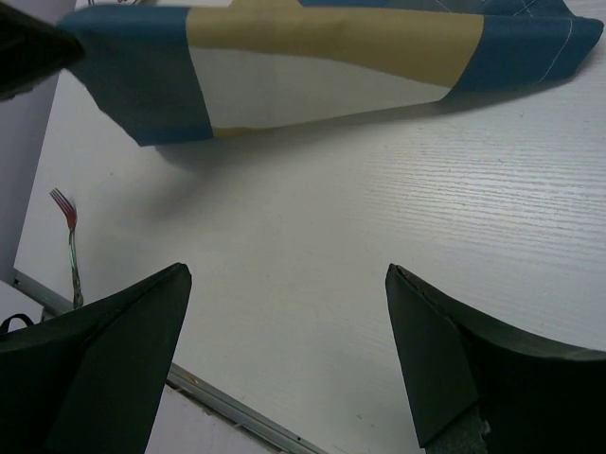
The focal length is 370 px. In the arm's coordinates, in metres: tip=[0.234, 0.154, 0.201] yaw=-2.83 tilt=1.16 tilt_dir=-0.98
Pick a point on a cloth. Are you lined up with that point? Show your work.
Cloth: pixel (177, 75)
Spot straight below the gripper: (414, 290)
Gap right in the picture ≈ -0.143 m
Gap up in the picture ≈ 0.167 m
Picture right, in the arm's axes = (cos(yaw), sin(yaw)) = (cos(-2.83), sin(-2.83)) = (-0.952, -0.307)
Picture up, in the arm's axes = (-sin(yaw), cos(yaw)) = (0.307, -0.952)
Move = gap right · picture right + gap up · picture up = -0.143 · (-0.952, -0.307) + 0.167 · (0.307, -0.952) = (0.187, -0.115) m
Goal = tip + move = (0.234, 0.154) + (0.187, -0.115) = (0.421, 0.039) m
Length of the move = √(0.187² + (-0.115)²) = 0.220 m
Lined up (within 0.02 m)? 0.220 ≥ 0.02, so no
